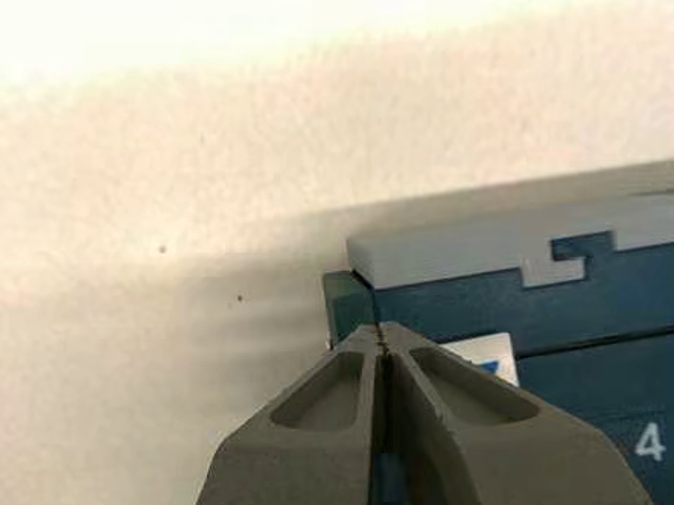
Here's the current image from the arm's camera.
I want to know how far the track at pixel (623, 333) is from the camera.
around 0.168 m
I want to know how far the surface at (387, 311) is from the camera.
around 0.164 m
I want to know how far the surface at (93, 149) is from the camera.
around 0.245 m
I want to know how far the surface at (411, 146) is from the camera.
around 0.251 m
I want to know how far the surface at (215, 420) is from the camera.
around 0.253 m
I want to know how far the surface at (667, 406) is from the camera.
around 0.169 m
